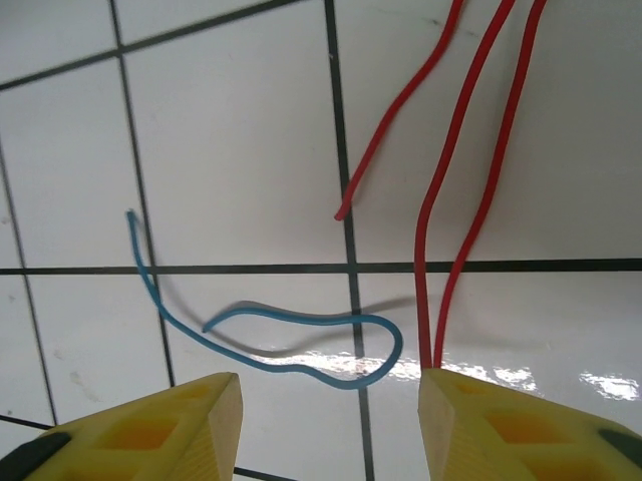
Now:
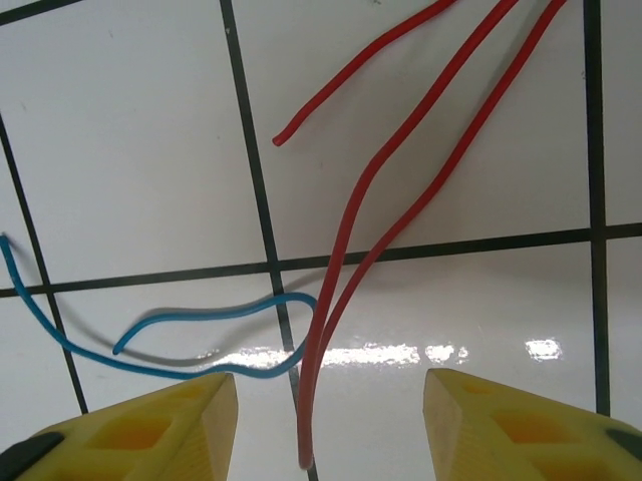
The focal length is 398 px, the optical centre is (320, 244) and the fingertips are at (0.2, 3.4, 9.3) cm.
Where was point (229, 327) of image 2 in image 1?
[308, 331]
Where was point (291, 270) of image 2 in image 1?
[367, 273]
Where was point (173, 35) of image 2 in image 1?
[283, 59]
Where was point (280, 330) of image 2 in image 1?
[353, 340]
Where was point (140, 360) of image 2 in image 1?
[225, 342]
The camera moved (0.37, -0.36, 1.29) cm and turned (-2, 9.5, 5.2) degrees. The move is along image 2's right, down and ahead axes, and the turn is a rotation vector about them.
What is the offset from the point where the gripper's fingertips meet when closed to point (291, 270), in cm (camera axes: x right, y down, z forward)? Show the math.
Match in image 1: (367, 273)
Lens distortion: small
Corrected for the turn = (367, 273) rotated by (2, -9.5, -5.2) degrees = (303, 258)
Disparity in x = 303 − 291 = 12 px
Pixels from centre = 303 − 320 = -17 px
Depth = (focal length × move right − pixels from centre × move ahead) ÷ disparity = (398 × 0.37 − (-17) × 1.29) ÷ 12 = (147.26 − (-21.93)) ÷ 12 = 169.19 ÷ 12 = 14.1 cm
Right of the camera = (x − centre x) × depth ÷ focal length = (291 − 320) × 14.1 ÷ 398 = -1.0 cm
Down from the camera = (y − centre y) × depth ÷ focal length = (270 − 244) × 14.1 ÷ 398 = 0.9 cm
From the fingertips = (right, down, depth) − fingertips = (-1.0, 0.9, 14.1) − (0.2, 3.4, 9.3) = (-1.2, -2.5, 4.8) cm
Would the fingertips close on that exact spot? no
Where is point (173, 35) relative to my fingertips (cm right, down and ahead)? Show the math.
Match in image 1: (283, 59)
Lens distortion: small, but there's too little parallax to triangulate reliably
Estimated depth ≈ 12.7 cm
Right of the camera ≈ -4.8 cm
Down from the camera ≈ -6.8 cm
From the fingertips = (right, down, depth) − fingertips = (-4.8, -6.8, 12.7) − (0.2, 3.4, 9.3) = (-5.0, -10.2, 3.4) cm
Would the fingertips close on that exact spot? no
